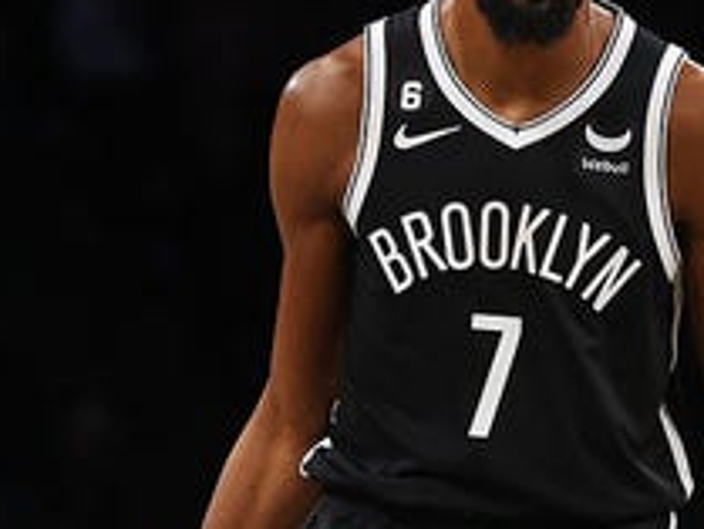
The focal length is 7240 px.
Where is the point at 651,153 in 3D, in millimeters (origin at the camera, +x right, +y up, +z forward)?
(427, 158, 10313)

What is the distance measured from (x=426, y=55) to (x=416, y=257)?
0.38m

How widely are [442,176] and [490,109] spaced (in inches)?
6.4

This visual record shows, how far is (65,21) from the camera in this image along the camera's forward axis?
28.1 meters

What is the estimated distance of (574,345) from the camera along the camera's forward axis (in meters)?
10.2

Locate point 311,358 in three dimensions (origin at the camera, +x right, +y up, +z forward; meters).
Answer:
(-0.06, -0.14, 10.57)

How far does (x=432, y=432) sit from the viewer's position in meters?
10.2

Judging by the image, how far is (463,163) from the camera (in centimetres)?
1037

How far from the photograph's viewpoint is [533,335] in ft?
33.6

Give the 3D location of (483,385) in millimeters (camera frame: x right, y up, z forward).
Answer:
(186, -171, 10223)

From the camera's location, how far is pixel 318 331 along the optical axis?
1055cm

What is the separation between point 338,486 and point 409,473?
7.8 inches

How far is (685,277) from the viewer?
10.4 m

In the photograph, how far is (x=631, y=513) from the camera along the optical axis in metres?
10.3

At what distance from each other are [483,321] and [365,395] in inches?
8.8

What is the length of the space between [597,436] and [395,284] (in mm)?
366

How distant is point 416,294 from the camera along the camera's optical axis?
10290 mm
